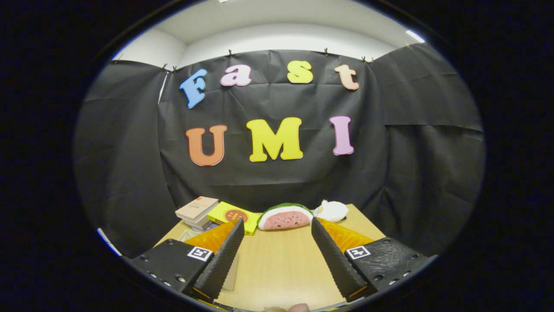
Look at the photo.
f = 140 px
closer to camera: the yellow flat box at column 231, row 215 or pixel column 334, row 190? Answer: yellow flat box at column 231, row 215
Estimate the camera's range to the white soft toy at column 332, row 211. In metres, please. Round it. Answer: 0.65
Need to know the nearer one: pixel column 347, row 119 or pixel column 210, row 225. Answer: pixel column 210, row 225
Depth to the watermelon-slice plush at column 285, row 216, please. In metres, please. Round it. Answer: 0.64
Looking at this photo, what's the depth of pixel column 370, row 243, in metres? Round it. Answer: 0.06
Please tell me the depth of pixel column 220, row 184 as seen from the camera. In metres, please. Round it. Answer: 0.90
Range to pixel column 315, row 170, in metres? Round it. Answer: 0.92
